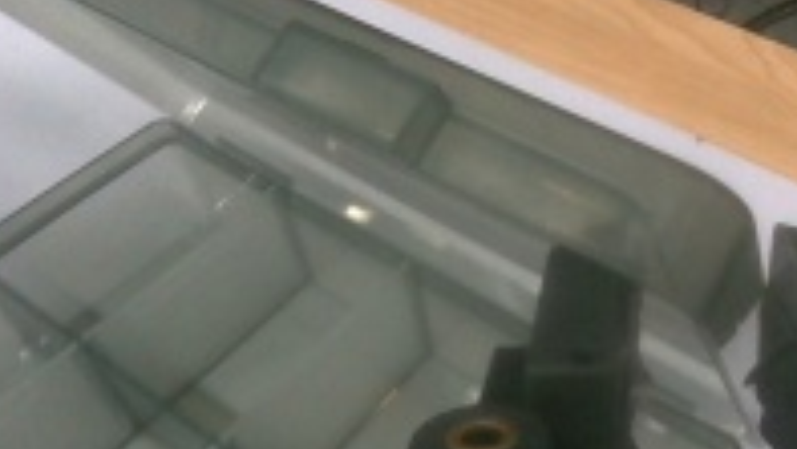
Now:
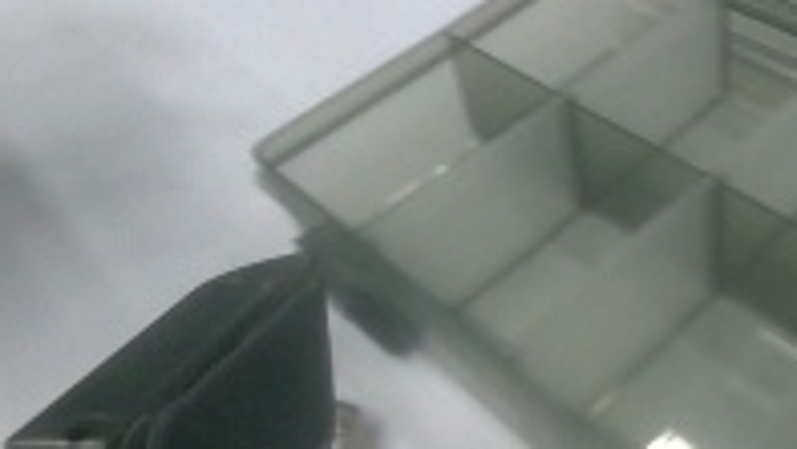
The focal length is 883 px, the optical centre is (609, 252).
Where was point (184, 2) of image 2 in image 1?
out of view
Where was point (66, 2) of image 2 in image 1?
out of view
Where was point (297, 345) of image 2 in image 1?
on the gripper
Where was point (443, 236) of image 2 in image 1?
out of view
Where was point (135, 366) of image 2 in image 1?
on the gripper
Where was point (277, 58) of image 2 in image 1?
out of view
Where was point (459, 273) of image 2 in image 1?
out of view
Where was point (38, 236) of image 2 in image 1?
out of view
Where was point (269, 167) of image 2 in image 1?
out of view
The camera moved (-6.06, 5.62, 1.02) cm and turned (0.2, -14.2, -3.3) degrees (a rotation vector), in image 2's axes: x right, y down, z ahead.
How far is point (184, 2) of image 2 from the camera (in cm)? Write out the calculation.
Match in image 1: out of view, so can't triangulate
Depth by eye ≈ 35.5 cm
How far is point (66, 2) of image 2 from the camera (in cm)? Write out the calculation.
Match in image 1: out of view, so can't triangulate
Depth by eye ≈ 36.8 cm
